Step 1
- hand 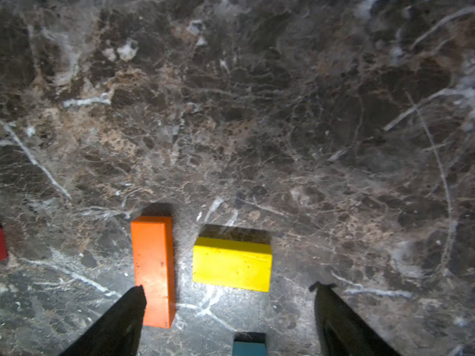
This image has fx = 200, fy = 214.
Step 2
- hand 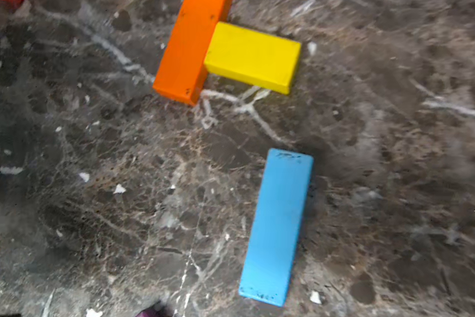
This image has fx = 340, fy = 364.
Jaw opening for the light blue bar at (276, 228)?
1.1 inches
